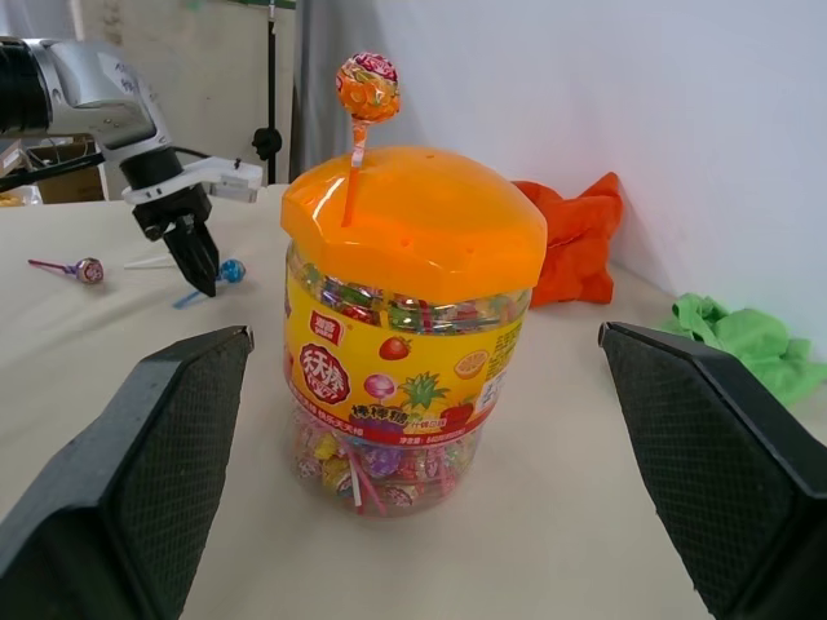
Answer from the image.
**Figure out the length of the jar. Use cm.**
23.0

